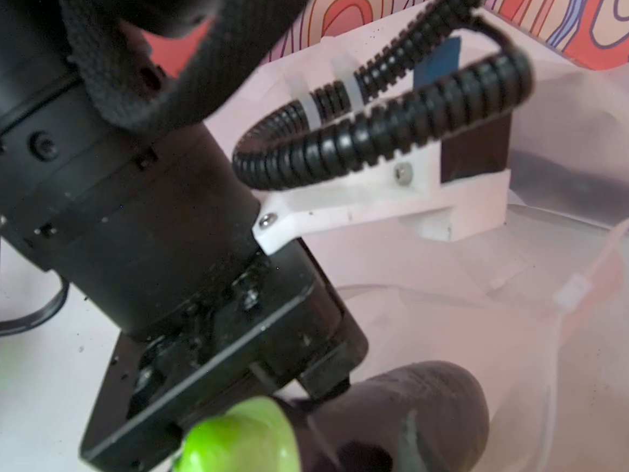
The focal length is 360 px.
From the viewpoint, the point at [449, 163] is farther than the point at [478, 69] by approximately 0.05 m.
The estimated depth of the point at [96, 241] from the camera is 0.09 m.
When the point at [12, 440] and the point at [329, 207] are compared by distance to the camera, the closer is the point at [329, 207].
